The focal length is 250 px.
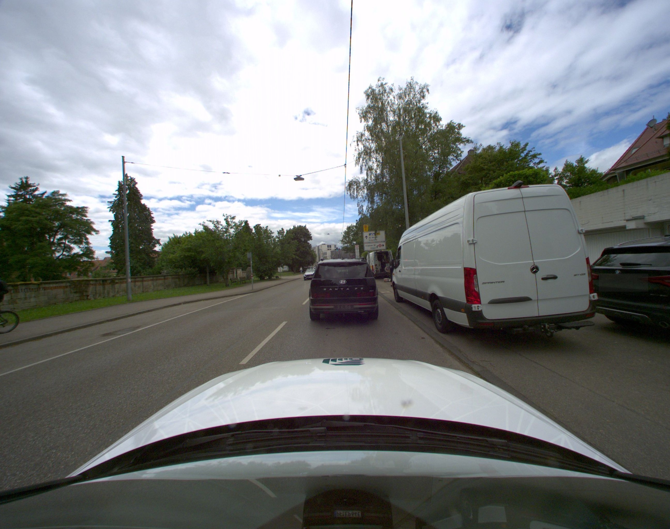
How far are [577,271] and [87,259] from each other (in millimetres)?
62753

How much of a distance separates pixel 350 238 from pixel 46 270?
175 ft

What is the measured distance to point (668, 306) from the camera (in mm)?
3598

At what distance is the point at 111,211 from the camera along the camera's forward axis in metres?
43.3

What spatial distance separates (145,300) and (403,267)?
1504cm

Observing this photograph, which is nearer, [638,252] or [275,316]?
[638,252]

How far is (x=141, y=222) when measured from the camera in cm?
4578

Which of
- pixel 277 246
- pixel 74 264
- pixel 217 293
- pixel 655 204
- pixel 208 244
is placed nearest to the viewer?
pixel 655 204

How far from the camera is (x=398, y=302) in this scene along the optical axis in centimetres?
948

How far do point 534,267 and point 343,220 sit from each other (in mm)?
23362

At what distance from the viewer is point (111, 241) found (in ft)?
142

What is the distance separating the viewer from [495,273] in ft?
12.9

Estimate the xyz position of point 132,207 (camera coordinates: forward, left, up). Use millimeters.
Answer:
(44402, 36693, 9786)

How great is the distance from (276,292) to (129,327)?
31.3 feet

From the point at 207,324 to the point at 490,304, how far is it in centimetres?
722

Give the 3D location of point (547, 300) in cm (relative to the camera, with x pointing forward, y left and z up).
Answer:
(388, -321, -57)

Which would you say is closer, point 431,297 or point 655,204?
point 431,297

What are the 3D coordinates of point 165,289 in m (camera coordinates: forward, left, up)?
(22.52, 15.68, -2.31)

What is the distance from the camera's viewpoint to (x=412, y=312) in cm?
753

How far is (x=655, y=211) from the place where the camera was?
7.35 meters

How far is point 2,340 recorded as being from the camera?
6816 mm

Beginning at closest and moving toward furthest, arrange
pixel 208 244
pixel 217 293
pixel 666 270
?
pixel 666 270
pixel 217 293
pixel 208 244

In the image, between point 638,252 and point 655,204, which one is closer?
point 638,252
